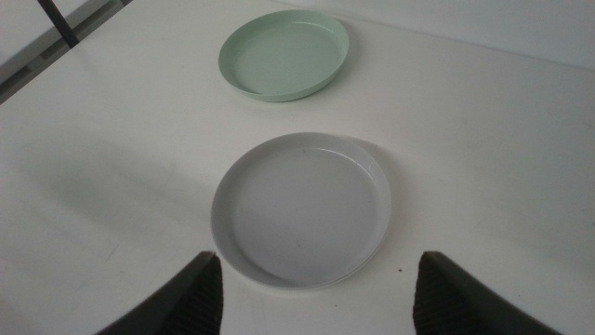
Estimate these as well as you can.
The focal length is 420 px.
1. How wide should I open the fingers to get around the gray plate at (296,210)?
Just about 185 mm.
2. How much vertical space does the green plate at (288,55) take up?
Its top is 21 mm up.
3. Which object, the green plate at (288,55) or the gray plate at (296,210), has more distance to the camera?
It would be the green plate.
